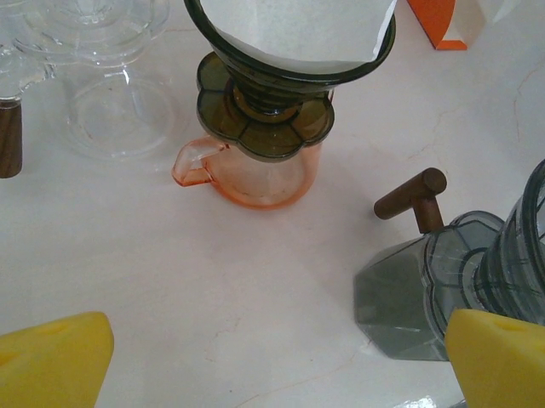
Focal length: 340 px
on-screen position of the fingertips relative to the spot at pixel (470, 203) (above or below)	below
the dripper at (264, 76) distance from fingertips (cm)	10.3
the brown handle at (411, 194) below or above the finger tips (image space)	above
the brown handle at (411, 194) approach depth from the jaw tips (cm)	15.0
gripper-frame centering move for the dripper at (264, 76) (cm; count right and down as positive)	[-0.6, -5.9]
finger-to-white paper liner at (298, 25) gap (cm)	17.5
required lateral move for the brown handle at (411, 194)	right
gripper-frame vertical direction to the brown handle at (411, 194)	down
